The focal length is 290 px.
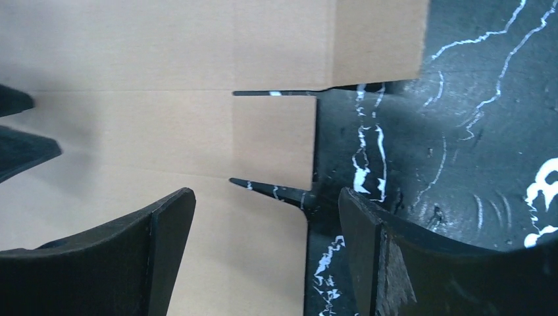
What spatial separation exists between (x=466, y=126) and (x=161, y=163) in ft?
0.65

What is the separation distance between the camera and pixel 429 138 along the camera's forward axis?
0.15m

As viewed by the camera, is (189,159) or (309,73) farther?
(189,159)

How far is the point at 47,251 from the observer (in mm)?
66

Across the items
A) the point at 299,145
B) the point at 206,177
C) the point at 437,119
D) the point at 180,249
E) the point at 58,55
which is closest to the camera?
the point at 180,249

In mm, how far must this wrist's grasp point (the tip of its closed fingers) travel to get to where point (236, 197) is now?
54

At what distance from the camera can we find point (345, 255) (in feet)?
0.59

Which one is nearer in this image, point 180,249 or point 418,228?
point 418,228

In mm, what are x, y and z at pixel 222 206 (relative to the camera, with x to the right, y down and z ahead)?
(-41, 32, 203)

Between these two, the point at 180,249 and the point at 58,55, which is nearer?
the point at 180,249

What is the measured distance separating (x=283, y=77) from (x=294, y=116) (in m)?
0.03

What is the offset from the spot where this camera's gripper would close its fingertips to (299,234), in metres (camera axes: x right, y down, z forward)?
(0.021, 0.031, 0.038)

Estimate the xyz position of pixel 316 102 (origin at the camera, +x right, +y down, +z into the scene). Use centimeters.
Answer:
(2.2, -3.5, 17.0)

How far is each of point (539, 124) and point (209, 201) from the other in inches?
7.68

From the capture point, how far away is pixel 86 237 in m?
0.08

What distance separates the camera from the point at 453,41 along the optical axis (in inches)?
5.62

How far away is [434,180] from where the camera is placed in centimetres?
15.6

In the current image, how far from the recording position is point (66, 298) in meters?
0.06

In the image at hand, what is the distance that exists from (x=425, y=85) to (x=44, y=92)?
29.7cm

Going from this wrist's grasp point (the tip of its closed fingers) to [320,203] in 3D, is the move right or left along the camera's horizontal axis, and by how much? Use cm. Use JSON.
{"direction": "right", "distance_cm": 3.3}

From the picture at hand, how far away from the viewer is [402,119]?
156 mm

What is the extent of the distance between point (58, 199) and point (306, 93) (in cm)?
24.9

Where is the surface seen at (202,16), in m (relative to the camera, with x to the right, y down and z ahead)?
(-0.050, -0.094, 0.185)

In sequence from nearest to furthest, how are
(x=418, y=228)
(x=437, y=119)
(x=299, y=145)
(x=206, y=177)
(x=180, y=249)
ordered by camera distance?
1. (x=418, y=228)
2. (x=180, y=249)
3. (x=437, y=119)
4. (x=299, y=145)
5. (x=206, y=177)

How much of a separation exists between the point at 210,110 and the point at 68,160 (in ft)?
0.50

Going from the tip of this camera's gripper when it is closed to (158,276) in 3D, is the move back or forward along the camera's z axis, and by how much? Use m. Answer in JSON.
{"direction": "back", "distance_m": 0.044}

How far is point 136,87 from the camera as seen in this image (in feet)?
0.69
